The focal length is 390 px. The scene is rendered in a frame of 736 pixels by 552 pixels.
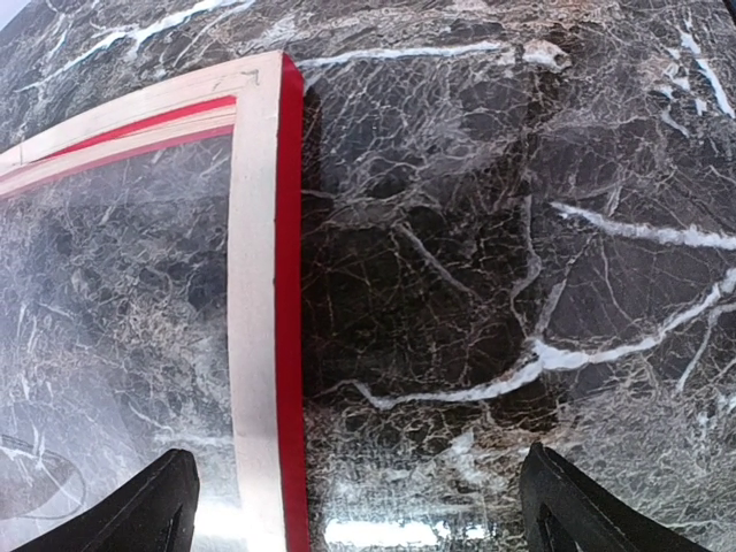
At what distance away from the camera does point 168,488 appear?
7.8cm

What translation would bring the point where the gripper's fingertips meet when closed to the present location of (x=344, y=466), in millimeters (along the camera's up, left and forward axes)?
(-12, 5, 30)

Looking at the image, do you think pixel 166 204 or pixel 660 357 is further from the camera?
pixel 166 204

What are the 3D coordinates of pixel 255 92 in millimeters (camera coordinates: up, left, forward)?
(59, 33, 114)

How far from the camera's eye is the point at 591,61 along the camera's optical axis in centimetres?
10.8

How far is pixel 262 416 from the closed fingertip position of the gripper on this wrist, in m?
0.034

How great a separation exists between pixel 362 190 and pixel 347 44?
59mm

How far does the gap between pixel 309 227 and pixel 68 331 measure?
0.454 feet

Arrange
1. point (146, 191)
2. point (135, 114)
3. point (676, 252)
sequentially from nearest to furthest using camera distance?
point (676, 252) → point (135, 114) → point (146, 191)

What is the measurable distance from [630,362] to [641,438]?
0.090ft

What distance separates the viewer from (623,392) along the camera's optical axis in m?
0.103

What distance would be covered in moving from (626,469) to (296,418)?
11.4 cm

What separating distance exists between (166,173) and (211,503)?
13.7 cm

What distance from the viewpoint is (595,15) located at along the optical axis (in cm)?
10.7

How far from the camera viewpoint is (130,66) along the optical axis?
0.156 m

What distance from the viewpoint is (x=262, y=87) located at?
4.47 inches

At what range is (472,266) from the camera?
11.7 cm

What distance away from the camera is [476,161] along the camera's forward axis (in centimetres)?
11.7

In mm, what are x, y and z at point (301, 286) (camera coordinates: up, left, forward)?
(-3, 18, 129)

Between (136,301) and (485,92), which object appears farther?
(136,301)

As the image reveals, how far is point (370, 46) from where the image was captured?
0.416 ft

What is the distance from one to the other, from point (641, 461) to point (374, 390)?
0.318ft

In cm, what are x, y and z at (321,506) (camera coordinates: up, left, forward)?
(-8.2, 1.3, 12.5)

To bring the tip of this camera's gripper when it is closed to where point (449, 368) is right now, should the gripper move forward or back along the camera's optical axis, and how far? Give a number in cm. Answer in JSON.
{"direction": "forward", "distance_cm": 2.3}

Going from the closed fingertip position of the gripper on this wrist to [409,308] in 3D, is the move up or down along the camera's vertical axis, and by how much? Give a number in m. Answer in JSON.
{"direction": "up", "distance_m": 0.042}

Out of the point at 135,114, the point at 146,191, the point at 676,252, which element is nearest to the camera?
the point at 676,252

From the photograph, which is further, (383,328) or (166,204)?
(166,204)
